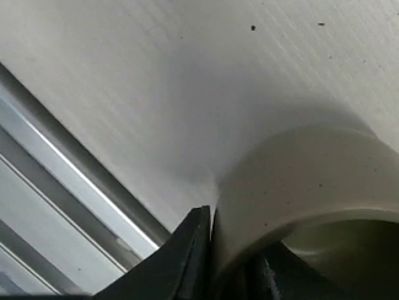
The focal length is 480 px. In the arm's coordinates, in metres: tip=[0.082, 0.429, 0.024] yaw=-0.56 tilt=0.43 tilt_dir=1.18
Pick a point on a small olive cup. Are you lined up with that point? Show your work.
Small olive cup: at (342, 182)
Spot straight below the gripper: (224, 204)
Offset right in the picture ≈ 0.029 m
Offset up in the picture ≈ 0.027 m
Picture right, in the arm's axes = (cos(yaw), sin(yaw)) = (cos(-0.56), sin(-0.56)) = (0.847, -0.531)
Picture up, in the arm's axes = (-sin(yaw), cos(yaw)) = (0.531, 0.847)
Move = offset right × picture right + offset up × picture up = 0.029 × (0.847, -0.531) + 0.027 × (0.531, 0.847) = (0.039, 0.007) m
Target = tip + move = (0.082, 0.429) + (0.039, 0.007) = (0.121, 0.436) m
Length of the move = √(0.039² + 0.007²) = 0.040 m
Lined up (within 0.02 m)? 0.040 ≥ 0.02, so no
